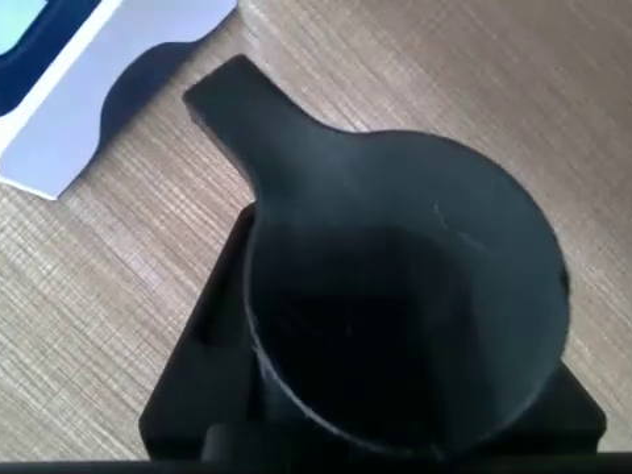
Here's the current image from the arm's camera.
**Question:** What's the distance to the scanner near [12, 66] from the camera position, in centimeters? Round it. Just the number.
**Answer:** 11

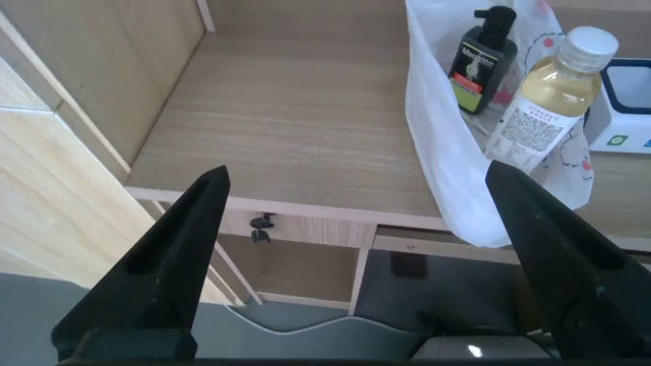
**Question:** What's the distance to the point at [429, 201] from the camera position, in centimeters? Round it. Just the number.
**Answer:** 40

